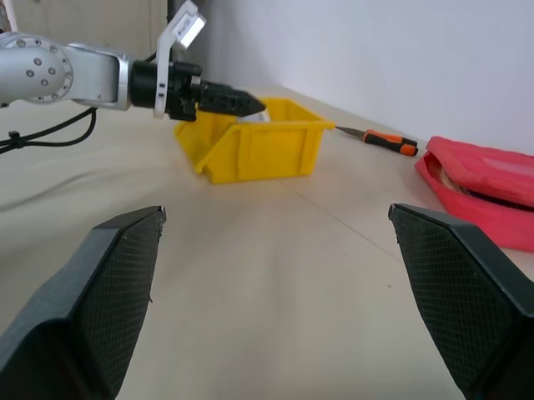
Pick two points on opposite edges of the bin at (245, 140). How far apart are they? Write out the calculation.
Physical size: about 18.0 cm
Opposite edges: (181, 146), (322, 133)
Apparent size = sqrt((322 - 181)^2 + (146 - 133)^2) = 142 px
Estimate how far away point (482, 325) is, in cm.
6.2
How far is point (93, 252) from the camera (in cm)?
6.7
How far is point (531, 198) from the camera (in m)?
0.367
